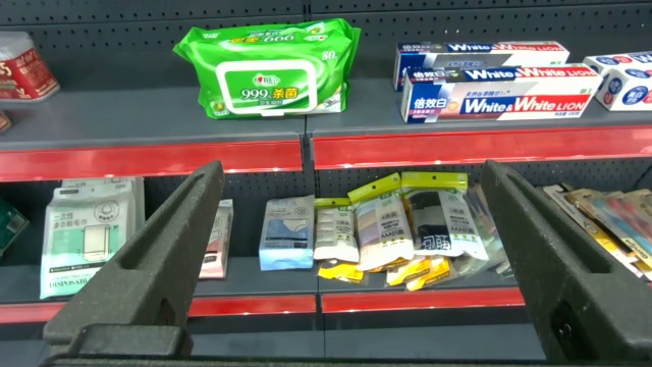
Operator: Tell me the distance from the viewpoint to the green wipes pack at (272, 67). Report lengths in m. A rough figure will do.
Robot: 0.39 meters
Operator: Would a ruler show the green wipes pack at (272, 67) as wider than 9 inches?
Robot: No
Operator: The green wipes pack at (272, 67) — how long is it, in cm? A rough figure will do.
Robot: 18 centimeters
